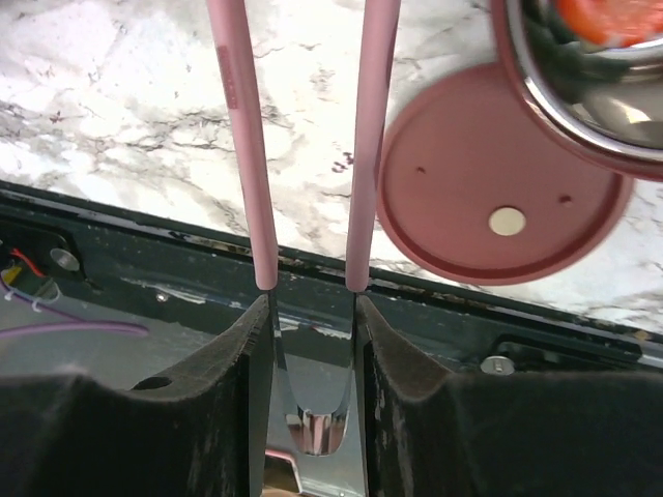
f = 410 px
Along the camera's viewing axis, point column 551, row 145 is 22.5 centimetres out.
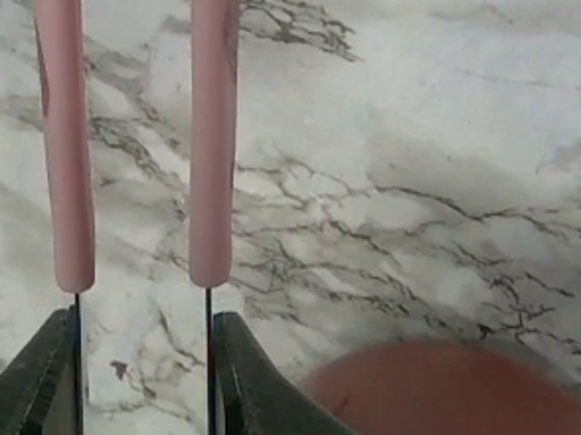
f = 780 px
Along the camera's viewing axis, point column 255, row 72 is 28.6 centimetres out.
